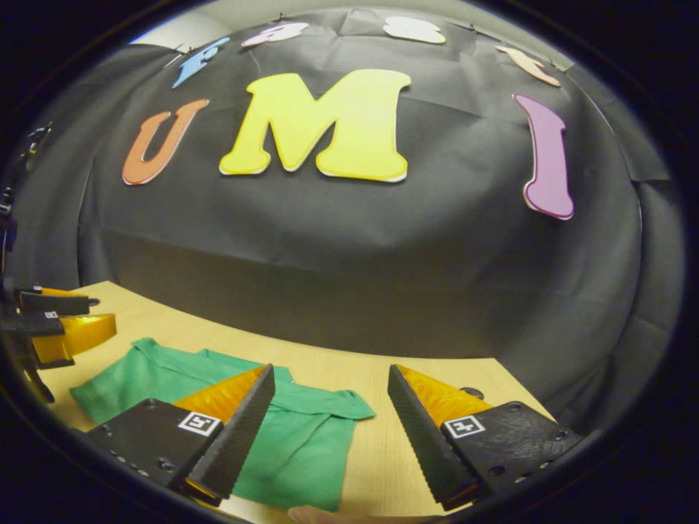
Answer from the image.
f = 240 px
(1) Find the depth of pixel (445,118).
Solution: ~31.8 cm
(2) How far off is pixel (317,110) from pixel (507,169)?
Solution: ~35.6 cm
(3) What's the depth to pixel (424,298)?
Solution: ~36.4 cm
